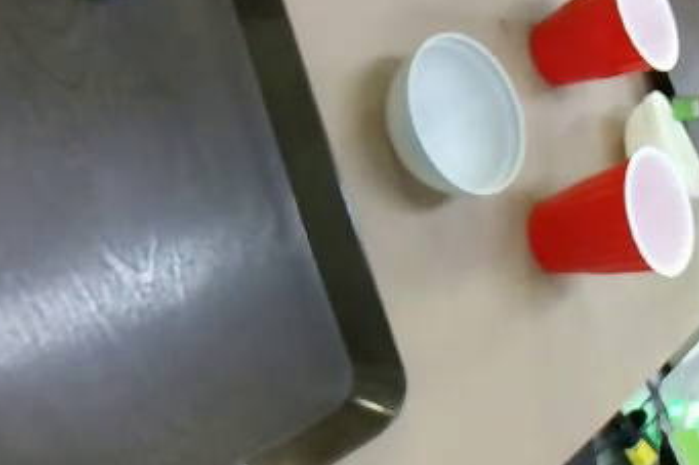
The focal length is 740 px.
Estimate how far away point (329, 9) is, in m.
0.517
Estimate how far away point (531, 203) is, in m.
0.619
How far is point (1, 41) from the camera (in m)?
0.343
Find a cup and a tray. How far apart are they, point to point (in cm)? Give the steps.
Cup: at (624, 220), depth ~ 50.7 cm
Tray: at (95, 271), depth ~ 36.1 cm
Difference across the image ~ 31.4 cm
Depth difference = 50.7 - 36.1 = 14.6 cm
Straight-line distance = sqrt(difference across the image**2 + depth difference**2) = sqrt(31.4**2 + 14.6**2) = 34.6 cm
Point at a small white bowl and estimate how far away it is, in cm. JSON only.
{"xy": [456, 128], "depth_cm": 55.6}
